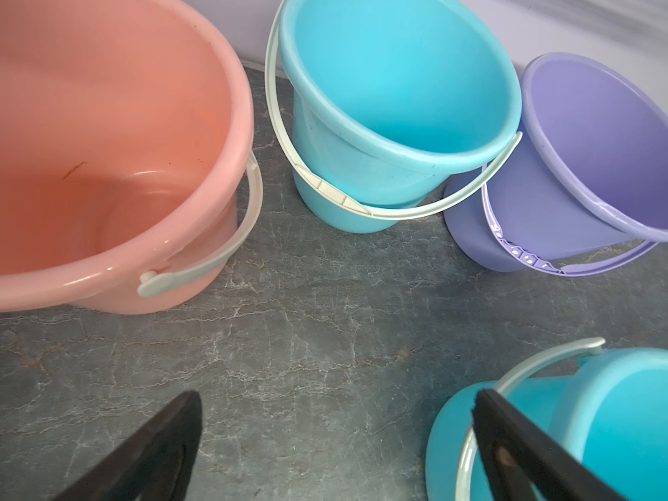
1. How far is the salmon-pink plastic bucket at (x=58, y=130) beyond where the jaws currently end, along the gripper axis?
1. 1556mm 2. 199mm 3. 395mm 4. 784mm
2. 199mm
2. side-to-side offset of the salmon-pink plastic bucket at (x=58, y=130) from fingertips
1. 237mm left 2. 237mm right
1. 237mm left
